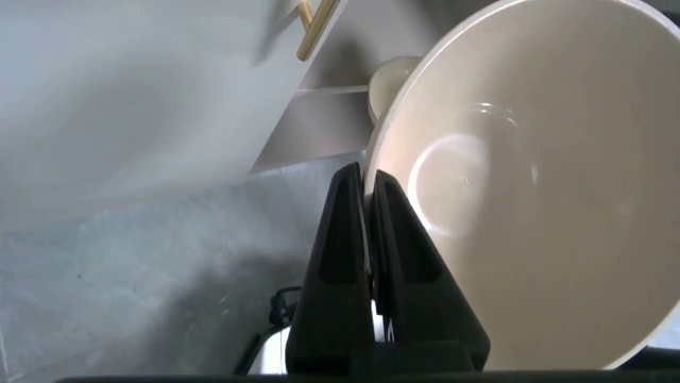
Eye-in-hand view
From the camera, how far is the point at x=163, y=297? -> Maybe 67.5 cm.
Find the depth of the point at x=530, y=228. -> The point at x=530, y=228 sits about 17.0 cm away.
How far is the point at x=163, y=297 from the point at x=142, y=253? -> Estimated: 9.4 cm.
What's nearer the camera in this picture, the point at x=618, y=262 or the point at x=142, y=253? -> The closer one is the point at x=618, y=262.
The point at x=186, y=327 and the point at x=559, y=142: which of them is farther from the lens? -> Looks like the point at x=186, y=327.
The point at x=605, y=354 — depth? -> 13.7 cm.
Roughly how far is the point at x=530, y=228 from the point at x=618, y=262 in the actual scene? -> About 3.7 cm.
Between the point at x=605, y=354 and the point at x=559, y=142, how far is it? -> My estimate is 9.2 cm.
